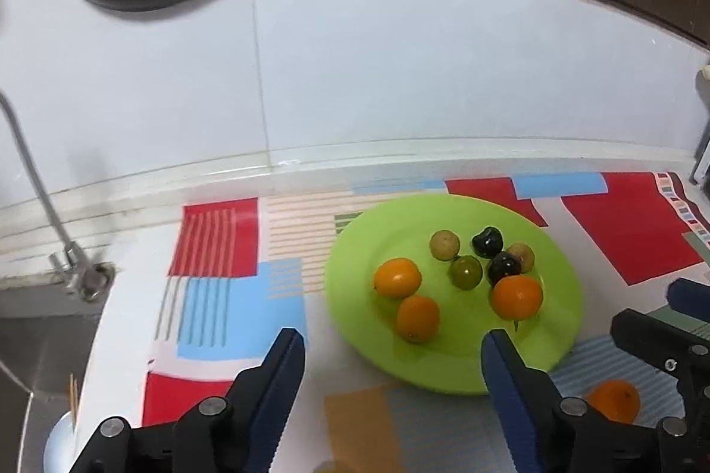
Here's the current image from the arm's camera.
Of the small round orange at (398, 278) and the curved faucet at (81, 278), how many sit further left in the photo than the curved faucet: none or one?
Answer:
None.
If both were moved onto an empty tray, which would take up more of its surface, the green plate at (395, 229) or the small round orange at (398, 278)?
Answer:
The green plate.
Starting your eye at the small round orange at (398, 278) in the image and moving it to the curved faucet, does your gaze move right or left?
Answer:
Left.
Which of the green plate at (395, 229) or the small round orange at (398, 278) would leave less free room in a box after being packed?
Answer:
The green plate.
